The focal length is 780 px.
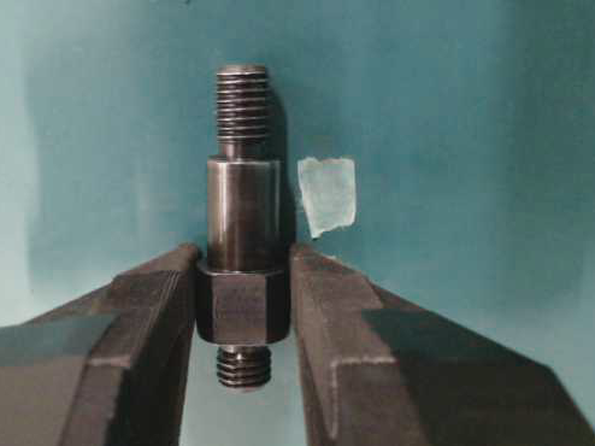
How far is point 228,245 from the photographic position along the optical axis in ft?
0.50

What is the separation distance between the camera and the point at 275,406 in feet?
0.51

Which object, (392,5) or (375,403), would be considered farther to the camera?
(392,5)

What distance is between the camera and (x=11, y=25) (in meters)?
0.13

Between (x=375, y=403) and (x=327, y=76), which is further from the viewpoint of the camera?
(x=327, y=76)

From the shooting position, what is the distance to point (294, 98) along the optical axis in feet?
0.45

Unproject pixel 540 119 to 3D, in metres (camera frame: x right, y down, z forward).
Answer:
(0.044, -0.018, 0.143)

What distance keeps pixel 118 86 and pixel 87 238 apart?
2.9 cm

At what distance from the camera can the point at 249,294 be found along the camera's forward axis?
0.15 m

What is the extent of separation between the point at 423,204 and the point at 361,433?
0.08 metres

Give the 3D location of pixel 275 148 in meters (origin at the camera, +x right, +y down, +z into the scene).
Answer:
(-0.004, -0.013, 0.139)

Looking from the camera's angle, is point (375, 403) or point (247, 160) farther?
point (247, 160)

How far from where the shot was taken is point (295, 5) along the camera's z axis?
0.439 feet

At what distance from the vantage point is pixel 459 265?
150mm

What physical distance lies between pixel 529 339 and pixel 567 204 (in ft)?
0.09

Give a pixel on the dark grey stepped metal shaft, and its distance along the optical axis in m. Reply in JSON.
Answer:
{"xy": [242, 232], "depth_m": 0.152}

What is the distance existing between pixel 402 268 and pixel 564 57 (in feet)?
0.15

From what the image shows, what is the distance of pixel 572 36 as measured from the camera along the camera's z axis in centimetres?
13.9
